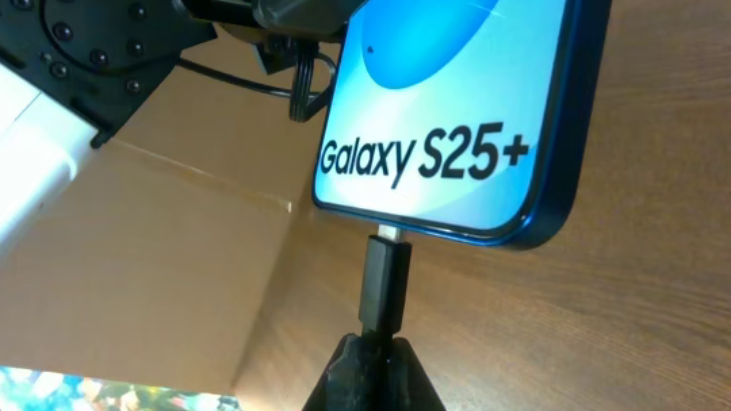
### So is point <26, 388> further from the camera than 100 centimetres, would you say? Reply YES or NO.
YES

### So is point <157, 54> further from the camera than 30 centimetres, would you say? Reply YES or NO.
NO

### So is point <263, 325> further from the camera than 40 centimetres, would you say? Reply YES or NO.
YES

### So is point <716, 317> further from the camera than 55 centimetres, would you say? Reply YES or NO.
NO

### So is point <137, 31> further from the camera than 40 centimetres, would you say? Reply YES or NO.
NO

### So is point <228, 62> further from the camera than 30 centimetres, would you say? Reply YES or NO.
YES

